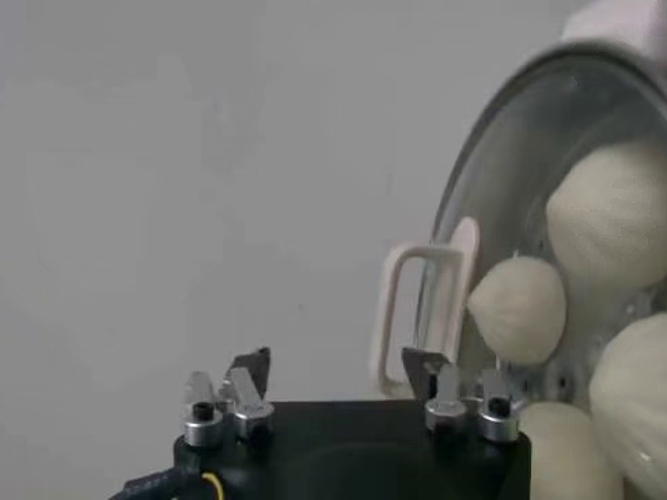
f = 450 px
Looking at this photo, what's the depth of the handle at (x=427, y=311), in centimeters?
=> 37.9
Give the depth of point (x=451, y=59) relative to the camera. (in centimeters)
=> 53.4
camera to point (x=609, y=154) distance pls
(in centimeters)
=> 23.2
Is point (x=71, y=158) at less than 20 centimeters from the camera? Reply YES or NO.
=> NO.
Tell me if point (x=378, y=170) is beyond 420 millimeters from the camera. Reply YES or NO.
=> YES.
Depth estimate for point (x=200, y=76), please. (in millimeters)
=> 516
